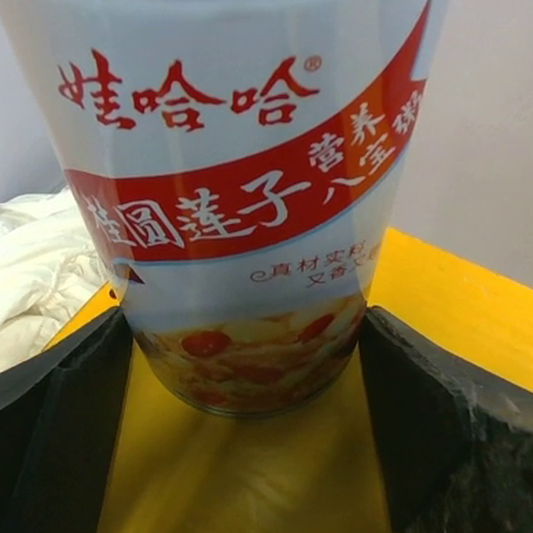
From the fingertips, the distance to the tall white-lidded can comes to 101 mm.
